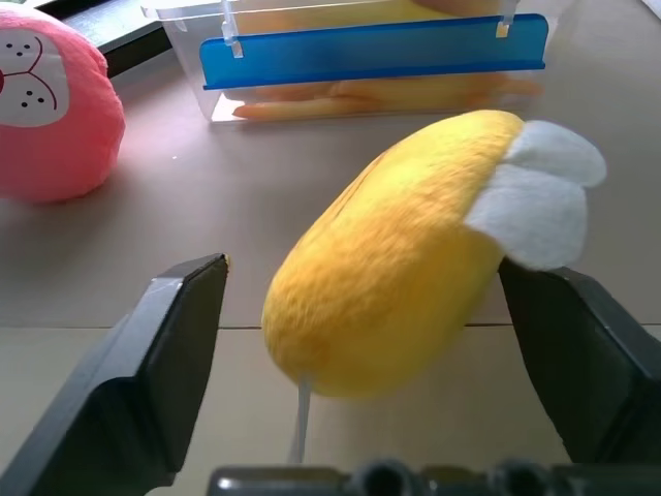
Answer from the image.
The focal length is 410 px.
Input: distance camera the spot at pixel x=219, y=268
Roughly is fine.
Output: Around 4 in.
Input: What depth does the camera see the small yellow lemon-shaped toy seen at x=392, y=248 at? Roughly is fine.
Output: It's about 3 in away.
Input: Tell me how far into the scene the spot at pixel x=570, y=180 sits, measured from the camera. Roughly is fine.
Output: That's 3 in.
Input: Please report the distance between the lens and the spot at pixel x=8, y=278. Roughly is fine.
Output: Somewhere near 7 in.
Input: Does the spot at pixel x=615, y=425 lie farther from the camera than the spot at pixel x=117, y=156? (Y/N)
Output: N
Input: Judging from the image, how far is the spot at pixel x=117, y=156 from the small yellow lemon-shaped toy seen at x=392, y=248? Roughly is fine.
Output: Around 7 in.
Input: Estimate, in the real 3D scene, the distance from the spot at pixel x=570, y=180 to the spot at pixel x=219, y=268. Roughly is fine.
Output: Straight line: 3 in.
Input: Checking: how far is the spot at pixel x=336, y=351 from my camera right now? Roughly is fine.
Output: I'd say 3 in.
